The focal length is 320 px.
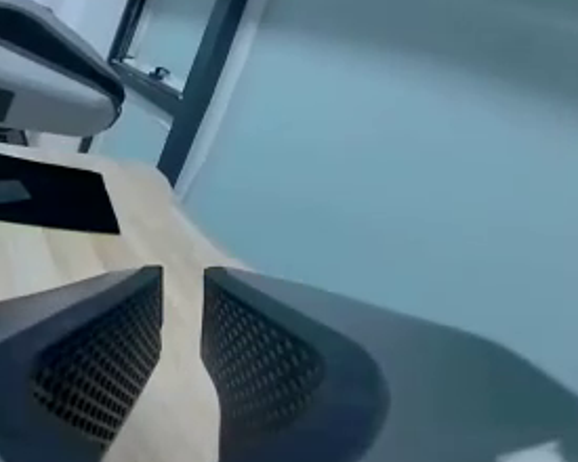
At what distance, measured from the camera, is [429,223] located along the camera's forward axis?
849 millimetres

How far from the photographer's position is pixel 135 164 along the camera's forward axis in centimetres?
87.4

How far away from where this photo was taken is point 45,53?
0.120m

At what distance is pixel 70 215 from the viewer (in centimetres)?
51.2

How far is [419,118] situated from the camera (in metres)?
0.818

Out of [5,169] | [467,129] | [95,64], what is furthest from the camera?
[467,129]

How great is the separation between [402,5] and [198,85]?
768 mm

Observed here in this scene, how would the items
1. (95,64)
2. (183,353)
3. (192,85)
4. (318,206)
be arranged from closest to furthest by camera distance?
(95,64), (183,353), (318,206), (192,85)

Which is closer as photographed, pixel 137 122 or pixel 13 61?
pixel 13 61

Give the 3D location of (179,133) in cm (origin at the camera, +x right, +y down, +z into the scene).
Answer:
(-42.6, -37.5, 117.3)

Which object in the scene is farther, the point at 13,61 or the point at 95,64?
the point at 95,64

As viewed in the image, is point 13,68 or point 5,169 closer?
point 13,68

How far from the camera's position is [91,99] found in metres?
0.120

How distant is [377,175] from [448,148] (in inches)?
7.83

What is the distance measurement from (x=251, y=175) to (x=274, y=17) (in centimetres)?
59.1

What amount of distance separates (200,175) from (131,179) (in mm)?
503

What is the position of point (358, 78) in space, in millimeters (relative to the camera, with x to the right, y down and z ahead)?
(222, -424, 880)

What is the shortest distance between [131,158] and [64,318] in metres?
1.638

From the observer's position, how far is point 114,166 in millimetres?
788

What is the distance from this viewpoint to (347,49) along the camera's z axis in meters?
0.880

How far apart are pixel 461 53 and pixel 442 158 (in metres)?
0.270

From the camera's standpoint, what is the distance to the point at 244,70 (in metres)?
1.088

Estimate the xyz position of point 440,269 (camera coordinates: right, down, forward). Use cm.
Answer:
(37.9, 11.0, 84.9)
